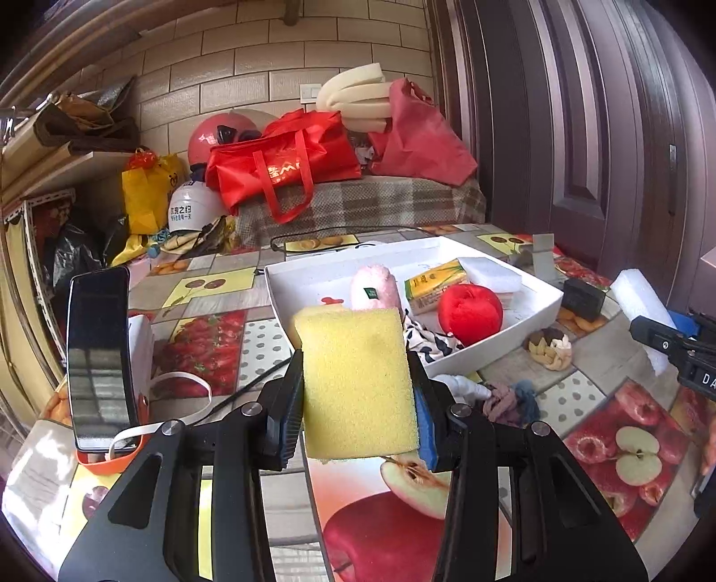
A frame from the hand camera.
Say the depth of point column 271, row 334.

It's roughly 29.0 cm from the lens.

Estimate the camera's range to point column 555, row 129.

Somewhere near 56.9 cm.

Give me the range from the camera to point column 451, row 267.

29.6 cm from the camera.

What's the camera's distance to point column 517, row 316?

29.0 cm from the camera.

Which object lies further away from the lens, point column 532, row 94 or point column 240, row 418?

That's point column 532, row 94.

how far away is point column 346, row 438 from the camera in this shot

Somewhere near 8.2 cm.

